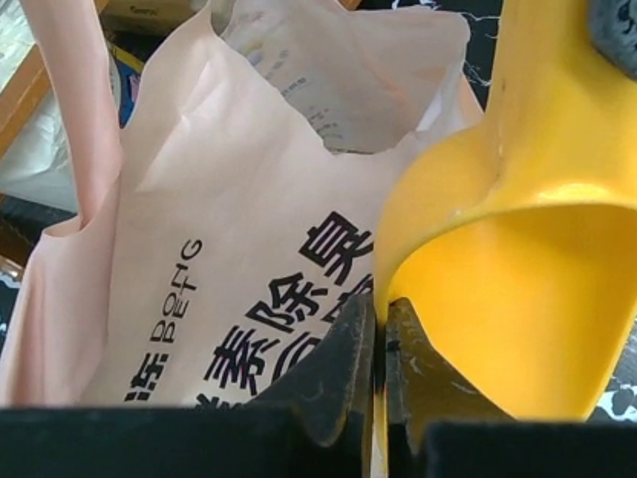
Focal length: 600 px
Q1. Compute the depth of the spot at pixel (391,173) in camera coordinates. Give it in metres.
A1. About 0.189 m

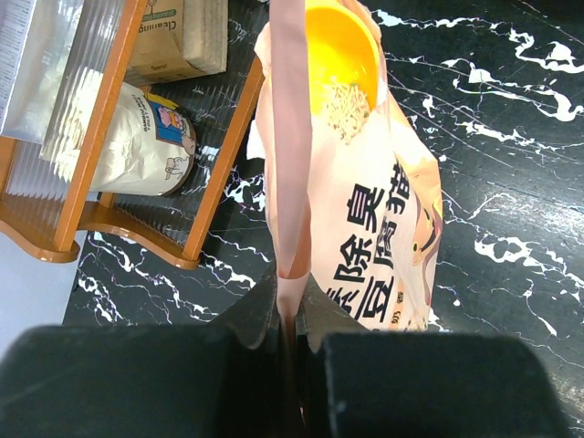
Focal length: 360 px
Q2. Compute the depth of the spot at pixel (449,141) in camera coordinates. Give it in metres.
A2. About 0.336 m

